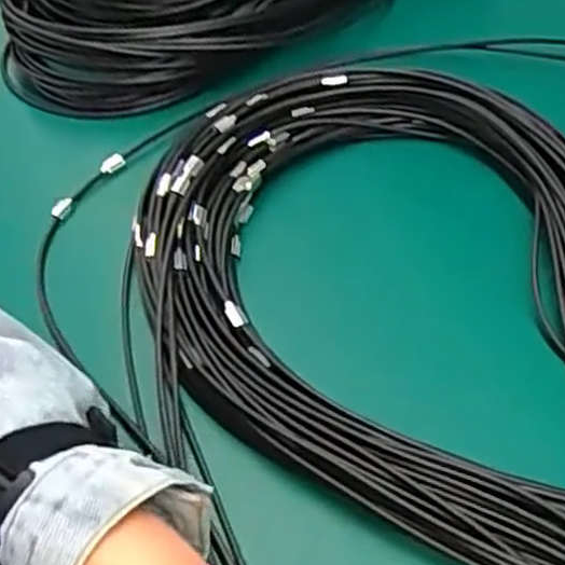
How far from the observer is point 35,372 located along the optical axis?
1.192 ft

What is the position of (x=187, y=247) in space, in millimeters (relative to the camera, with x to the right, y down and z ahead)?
(-55, -20, 484)

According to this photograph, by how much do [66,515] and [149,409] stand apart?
14.6cm

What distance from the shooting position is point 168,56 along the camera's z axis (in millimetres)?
595

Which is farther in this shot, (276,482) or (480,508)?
(276,482)

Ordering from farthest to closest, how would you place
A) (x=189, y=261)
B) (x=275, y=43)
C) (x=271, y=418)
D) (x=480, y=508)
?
1. (x=275, y=43)
2. (x=189, y=261)
3. (x=271, y=418)
4. (x=480, y=508)

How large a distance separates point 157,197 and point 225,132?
7.6 cm

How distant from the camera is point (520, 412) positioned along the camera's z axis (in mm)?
582

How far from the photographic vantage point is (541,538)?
349 mm

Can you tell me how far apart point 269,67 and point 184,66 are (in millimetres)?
60

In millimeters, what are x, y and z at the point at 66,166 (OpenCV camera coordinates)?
(-226, -121, 895)

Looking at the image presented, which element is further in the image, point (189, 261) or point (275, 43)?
point (275, 43)

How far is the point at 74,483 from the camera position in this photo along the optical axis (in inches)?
12.03

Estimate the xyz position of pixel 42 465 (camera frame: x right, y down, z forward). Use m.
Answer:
(-0.091, 0.071, 0.315)

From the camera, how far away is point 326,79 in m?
0.576

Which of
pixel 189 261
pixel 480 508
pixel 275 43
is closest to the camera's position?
pixel 480 508

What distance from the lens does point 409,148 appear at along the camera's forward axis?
1.886ft

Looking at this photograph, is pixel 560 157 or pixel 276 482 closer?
pixel 276 482

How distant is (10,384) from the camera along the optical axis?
0.355 m

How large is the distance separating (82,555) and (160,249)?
0.229m

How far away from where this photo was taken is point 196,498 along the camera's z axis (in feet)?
1.079

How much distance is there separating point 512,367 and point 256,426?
0.858 feet

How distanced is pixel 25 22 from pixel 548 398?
1.517 ft
